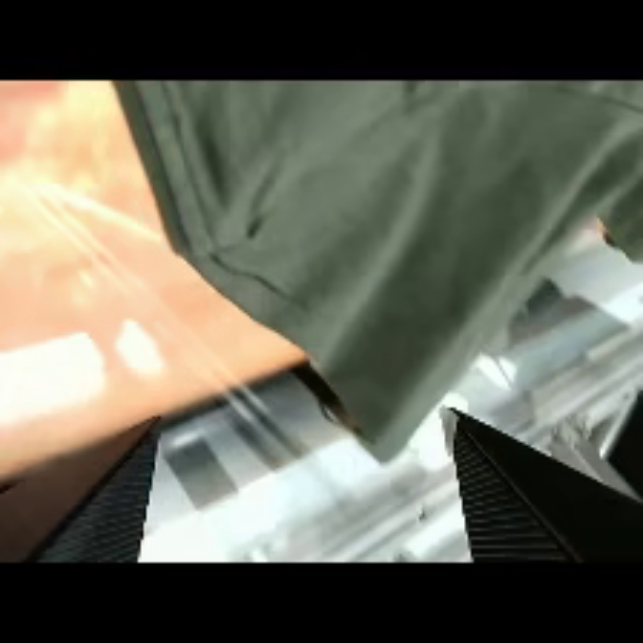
What distance is pixel (47, 277) from the camera at? Tell me briefly.
Answer: The distance from the camera to pixel (47, 277) is 19.5 cm.
How far is pixel (78, 236) from me, looking through this camera? Tell me briefly.
Answer: From the viewpoint of this photo, pixel (78, 236) is 19.4 cm away.
Is it pixel (142, 371) or pixel (150, 202) that's closer to the camera? Tell me briefly.
Answer: Between pixel (142, 371) and pixel (150, 202), the one more in the foreground is pixel (150, 202).
how far away is pixel (506, 139) from the camera in this shot
Tell me briefly.
Answer: Seen from the camera, pixel (506, 139) lies at a depth of 30.6 cm.
Measure how far pixel (142, 371) and pixel (44, 406) are from each other. Tell me briefly.
Answer: Pixel (142, 371) and pixel (44, 406) sit about 3.4 cm from each other.
Range to pixel (274, 475)? Tell me briefly.
Answer: In this image, the depth of pixel (274, 475) is roughly 30.5 cm.
